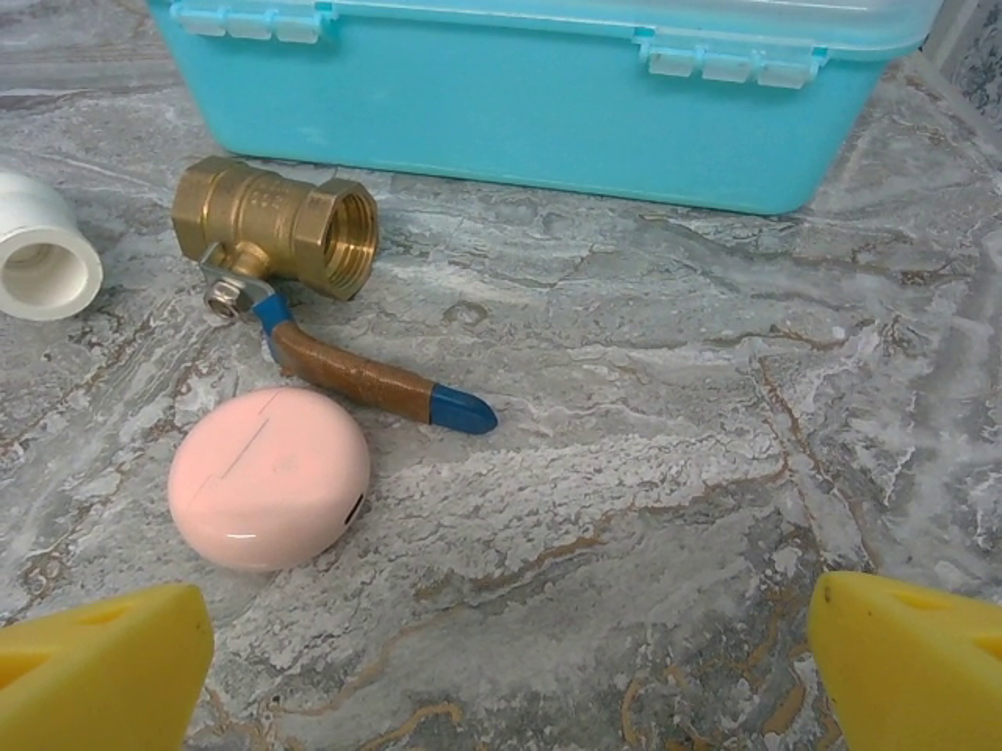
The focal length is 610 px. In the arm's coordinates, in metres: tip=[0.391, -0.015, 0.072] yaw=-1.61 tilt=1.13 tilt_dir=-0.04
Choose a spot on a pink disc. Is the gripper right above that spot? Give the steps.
Pink disc: at (270, 476)
Spot straight below the gripper: (510, 692)
Offset right in the picture ≈ -0.058 m
Offset up in the picture ≈ 0.044 m
Picture right, in the arm's axes = (cos(yaw), sin(yaw)) = (cos(-1.61), sin(-1.61)) = (-0.039, -0.999)
Picture up, in the arm's axes = (-sin(yaw), cos(yaw)) = (0.999, -0.039)
Move = offset right * picture right + offset up * picture up = -0.058 * (-0.039, -0.999) + 0.044 * (0.999, -0.039) = (0.046, 0.056) m
New position = tip + move = (0.391, -0.015) + (0.046, 0.056) = (0.437, 0.041) m
Length of the move = sqrt(0.046^2 + 0.056^2) = 0.072 m
Lined up (within 0.02 m)? 0.072 >= 0.02, so no
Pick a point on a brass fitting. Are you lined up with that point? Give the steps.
Brass fitting: at (276, 226)
Spot straight below the gripper: (510, 692)
Offset right in the picture ≈ -0.069 m
Offset up in the picture ≈ 0.122 m
Picture right, in the arm's axes = (cos(yaw), sin(yaw)) = (cos(-1.61), sin(-1.61)) = (-0.039, -0.999)
Picture up, in the arm's axes = (-sin(yaw), cos(yaw)) = (0.999, -0.039)
Move = offset right * picture right + offset up * picture up = -0.069 * (-0.039, -0.999) + 0.122 * (0.999, -0.039) = (0.125, 0.064) m
New position = tip + move = (0.391, -0.015) + (0.125, 0.064) = (0.516, 0.049) m
Length of the move = sqrt(0.125^2 + 0.064^2) = 0.140 m
Lined up (within 0.02 m)? 0.140 >= 0.02, so no
